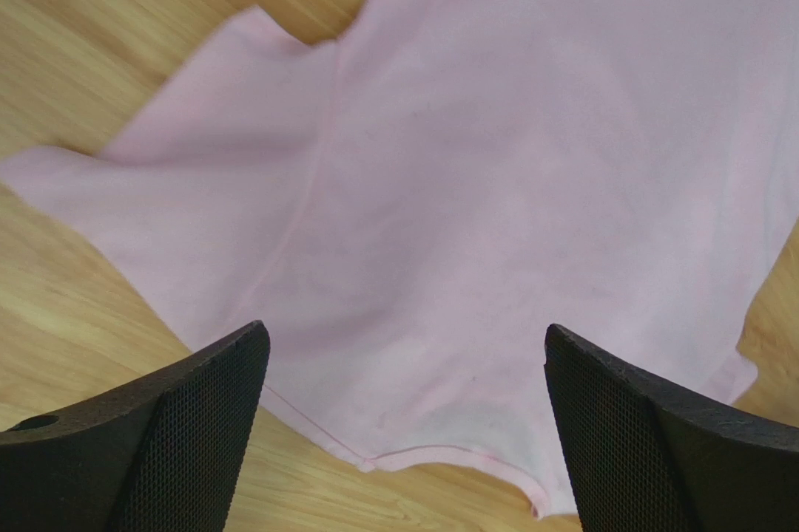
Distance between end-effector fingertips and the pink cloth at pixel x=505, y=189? Distance is 20 centimetres.
